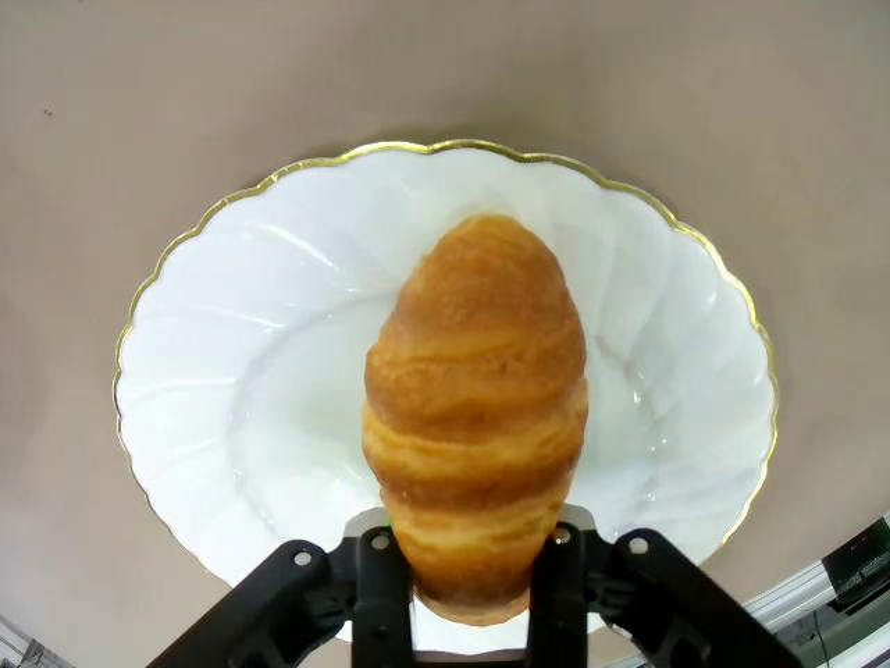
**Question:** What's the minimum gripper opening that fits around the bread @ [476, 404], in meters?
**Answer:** 0.047 meters.

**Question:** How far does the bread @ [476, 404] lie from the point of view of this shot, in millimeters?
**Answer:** 92 millimeters.

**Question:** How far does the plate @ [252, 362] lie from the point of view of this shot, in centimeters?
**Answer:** 13.4 centimeters.

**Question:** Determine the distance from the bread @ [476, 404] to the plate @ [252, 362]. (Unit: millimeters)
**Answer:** 73 millimeters.

